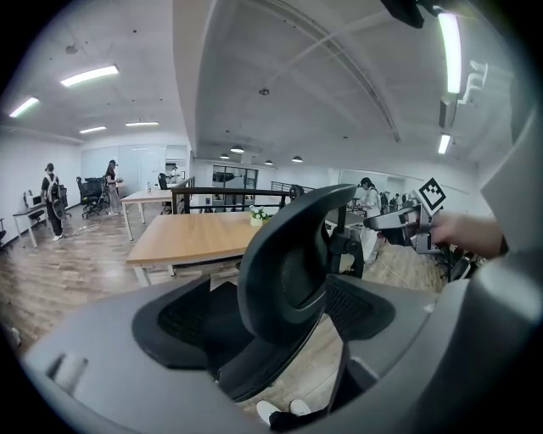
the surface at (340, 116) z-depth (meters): 3.10
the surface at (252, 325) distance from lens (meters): 0.12
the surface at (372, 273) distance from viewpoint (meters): 1.72
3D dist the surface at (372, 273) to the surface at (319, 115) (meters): 4.48
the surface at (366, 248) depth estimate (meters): 1.93
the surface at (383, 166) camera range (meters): 3.77
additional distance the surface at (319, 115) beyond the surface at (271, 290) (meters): 3.21
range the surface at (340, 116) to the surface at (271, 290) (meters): 4.85
